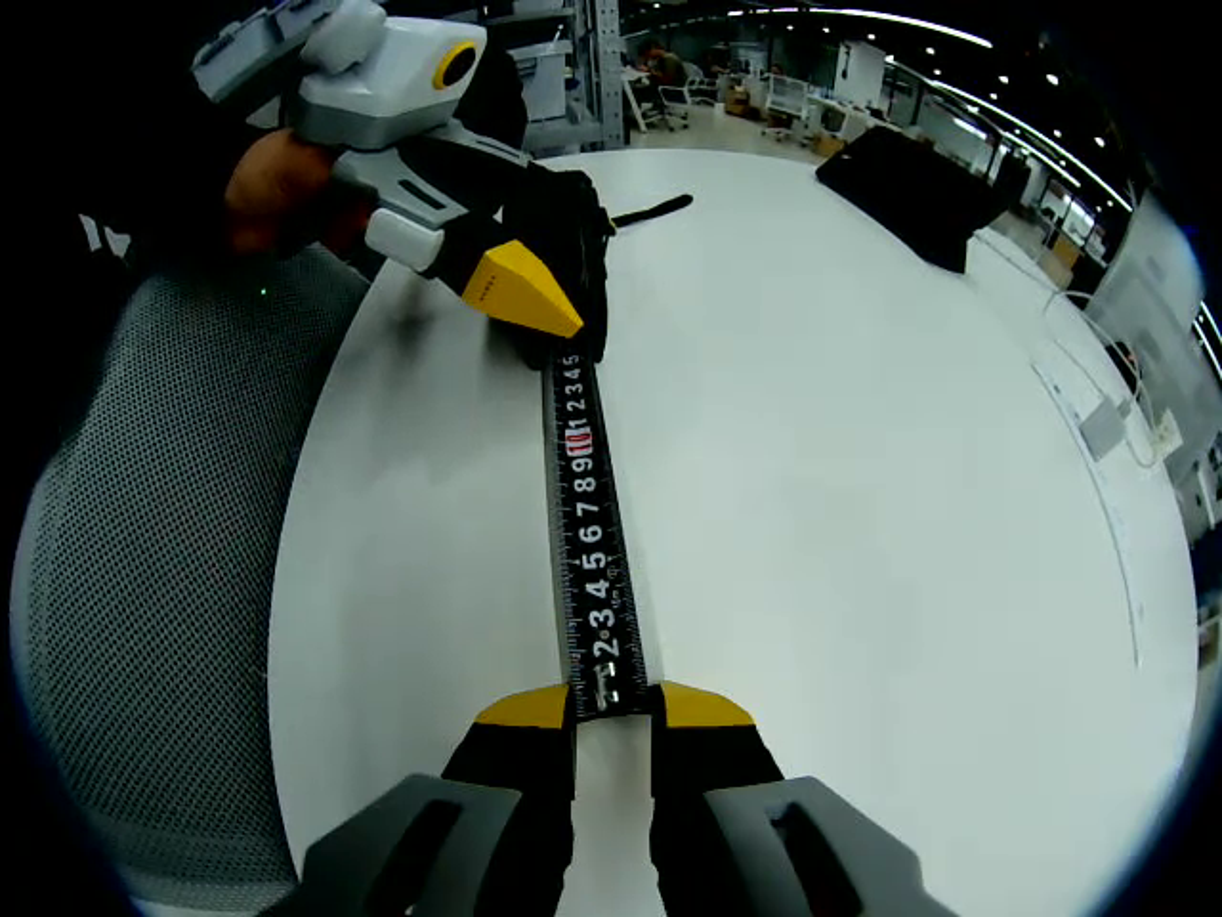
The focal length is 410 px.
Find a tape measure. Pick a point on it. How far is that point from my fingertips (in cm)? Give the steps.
Where the fingertips would meet: pixel (626, 667), depth ~ 12.5 cm
Tape measure: pixel (596, 606), depth ~ 11.4 cm
Forward = object depth - fingertip depth = 11.4 - 12.5 = -1.1 cm
Right of the fingertips ~ -0.9 cm
Down from the fingertips ~ -2.6 cm
Total distance = sqrt(forward**2 + right**2 + down**2) = sqrt((-1.1)**2 + (-0.9)**2 + (-2.6)**2) = 3.0 cm
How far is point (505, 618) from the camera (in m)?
0.136
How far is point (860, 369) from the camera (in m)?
0.183
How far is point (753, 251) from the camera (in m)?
0.234
